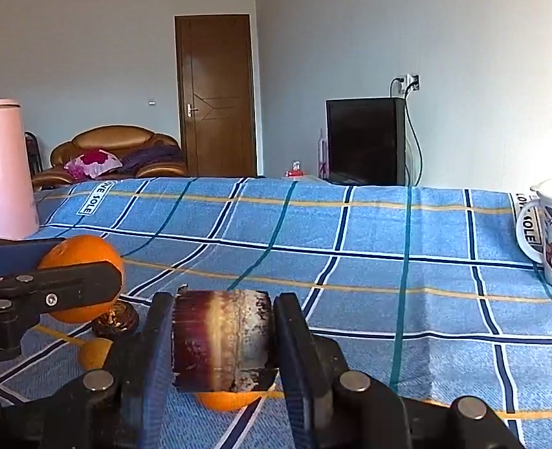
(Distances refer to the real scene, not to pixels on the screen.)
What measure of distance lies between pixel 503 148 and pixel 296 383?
144.5cm

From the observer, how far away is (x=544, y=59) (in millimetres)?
967

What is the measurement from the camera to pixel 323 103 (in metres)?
2.778

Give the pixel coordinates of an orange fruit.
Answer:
(228, 400)

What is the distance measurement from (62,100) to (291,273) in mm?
4415

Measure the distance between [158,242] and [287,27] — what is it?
3358 mm

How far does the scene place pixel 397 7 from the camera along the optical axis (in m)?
1.687

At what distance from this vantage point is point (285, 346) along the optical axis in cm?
9.8

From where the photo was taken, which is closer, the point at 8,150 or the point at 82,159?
the point at 8,150

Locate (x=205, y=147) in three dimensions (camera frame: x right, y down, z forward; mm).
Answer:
(-812, -894, 4516)

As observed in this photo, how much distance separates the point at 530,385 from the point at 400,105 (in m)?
1.538

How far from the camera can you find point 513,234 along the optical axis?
40.8cm

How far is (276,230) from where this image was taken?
18.91 inches

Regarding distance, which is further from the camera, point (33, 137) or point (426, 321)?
point (33, 137)

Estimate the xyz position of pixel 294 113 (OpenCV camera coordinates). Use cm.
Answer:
(17.5, -98.5, 345.8)

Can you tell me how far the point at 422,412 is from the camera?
7.2 centimetres

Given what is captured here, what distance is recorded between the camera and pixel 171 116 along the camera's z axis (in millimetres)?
4276

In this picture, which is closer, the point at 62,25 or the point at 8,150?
the point at 8,150
